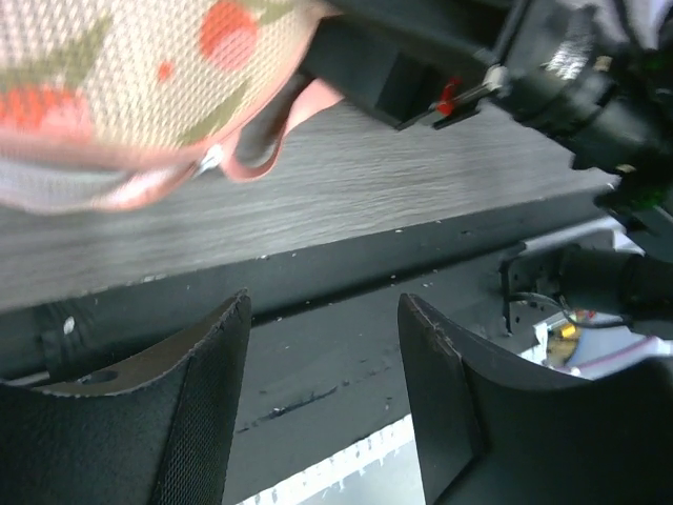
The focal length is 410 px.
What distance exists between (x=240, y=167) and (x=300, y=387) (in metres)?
0.14

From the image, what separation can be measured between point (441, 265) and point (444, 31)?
0.686 feet

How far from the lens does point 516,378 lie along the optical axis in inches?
2.92

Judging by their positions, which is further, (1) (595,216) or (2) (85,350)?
(1) (595,216)

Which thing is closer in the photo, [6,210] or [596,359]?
[6,210]

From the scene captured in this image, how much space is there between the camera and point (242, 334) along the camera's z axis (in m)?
0.13

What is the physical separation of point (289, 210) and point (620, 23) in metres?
0.20

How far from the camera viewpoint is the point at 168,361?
0.09m

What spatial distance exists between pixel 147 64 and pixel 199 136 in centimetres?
2.8

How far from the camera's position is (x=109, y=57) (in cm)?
12.1

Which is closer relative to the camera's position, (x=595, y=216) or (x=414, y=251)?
(x=414, y=251)

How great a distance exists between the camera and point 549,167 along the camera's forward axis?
0.40 meters

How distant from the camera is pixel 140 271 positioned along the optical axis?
0.679ft

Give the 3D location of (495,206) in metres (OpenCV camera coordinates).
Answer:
(0.138, -0.042, 0.358)

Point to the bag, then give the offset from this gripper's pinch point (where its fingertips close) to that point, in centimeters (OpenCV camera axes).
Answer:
(126, 85), offset (-6.1, -7.0, -2.4)

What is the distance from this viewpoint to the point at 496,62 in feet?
0.53

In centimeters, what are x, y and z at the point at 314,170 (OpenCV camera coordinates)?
(-1.4, -5.2, 25.7)

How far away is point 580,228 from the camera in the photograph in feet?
1.44
